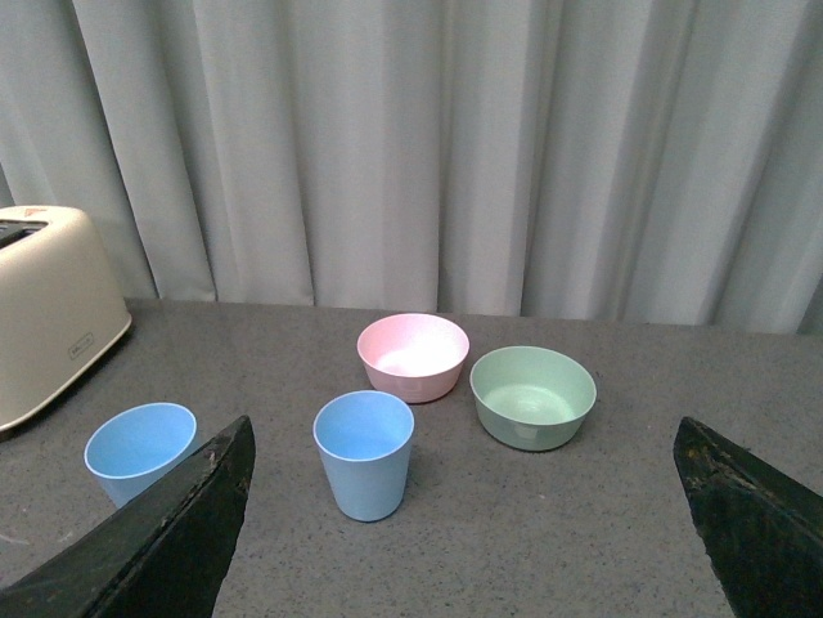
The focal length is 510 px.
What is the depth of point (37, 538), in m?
0.40
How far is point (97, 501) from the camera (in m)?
0.43
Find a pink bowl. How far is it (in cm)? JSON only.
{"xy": [413, 355], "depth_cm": 60.0}
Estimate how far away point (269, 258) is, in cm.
66.9
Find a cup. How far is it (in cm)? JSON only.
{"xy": [139, 449], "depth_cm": 39.8}
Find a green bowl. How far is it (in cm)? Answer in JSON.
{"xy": [533, 395], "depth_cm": 53.6}
